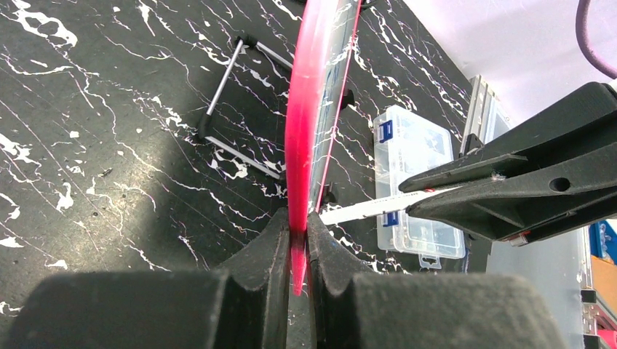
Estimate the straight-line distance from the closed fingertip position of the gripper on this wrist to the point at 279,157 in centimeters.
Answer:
21.7

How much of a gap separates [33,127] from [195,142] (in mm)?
124

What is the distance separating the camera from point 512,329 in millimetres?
30

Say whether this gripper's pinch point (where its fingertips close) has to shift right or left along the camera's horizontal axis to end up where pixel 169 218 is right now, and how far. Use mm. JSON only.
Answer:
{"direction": "left", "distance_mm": 116}

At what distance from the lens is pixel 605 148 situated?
0.165 metres

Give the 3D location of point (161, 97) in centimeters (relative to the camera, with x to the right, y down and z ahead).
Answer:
(-13.7, -7.8, 30.2)

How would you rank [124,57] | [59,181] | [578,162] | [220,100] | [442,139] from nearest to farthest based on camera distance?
1. [578,162]
2. [59,181]
3. [124,57]
4. [220,100]
5. [442,139]

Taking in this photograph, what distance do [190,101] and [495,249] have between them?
1.885 feet

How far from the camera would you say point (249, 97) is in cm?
35.9

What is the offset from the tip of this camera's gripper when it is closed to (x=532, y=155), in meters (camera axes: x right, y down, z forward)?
(0.144, -0.032, 0.042)

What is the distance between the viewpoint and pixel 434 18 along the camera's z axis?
65.8 cm

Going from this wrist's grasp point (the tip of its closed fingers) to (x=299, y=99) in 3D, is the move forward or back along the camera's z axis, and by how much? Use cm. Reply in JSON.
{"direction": "back", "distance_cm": 8.1}

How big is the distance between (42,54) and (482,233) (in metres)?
0.369

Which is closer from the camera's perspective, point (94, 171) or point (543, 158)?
point (543, 158)

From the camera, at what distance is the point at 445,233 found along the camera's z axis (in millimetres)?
431

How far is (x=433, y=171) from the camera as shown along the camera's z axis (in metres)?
0.196

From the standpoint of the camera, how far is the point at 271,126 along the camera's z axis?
364 millimetres

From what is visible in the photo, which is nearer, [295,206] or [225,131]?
[295,206]

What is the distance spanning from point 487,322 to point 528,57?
0.819 m

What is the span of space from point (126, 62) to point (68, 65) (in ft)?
0.150

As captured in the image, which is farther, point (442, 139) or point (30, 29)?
point (442, 139)

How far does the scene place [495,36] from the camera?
2.129 ft

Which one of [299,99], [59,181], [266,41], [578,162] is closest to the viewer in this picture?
[299,99]

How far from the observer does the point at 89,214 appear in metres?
0.245

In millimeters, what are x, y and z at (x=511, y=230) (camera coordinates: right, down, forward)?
(142, 36, 211)

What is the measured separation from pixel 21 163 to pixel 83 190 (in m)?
0.044

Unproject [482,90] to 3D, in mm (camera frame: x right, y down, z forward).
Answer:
(413, -202, 719)
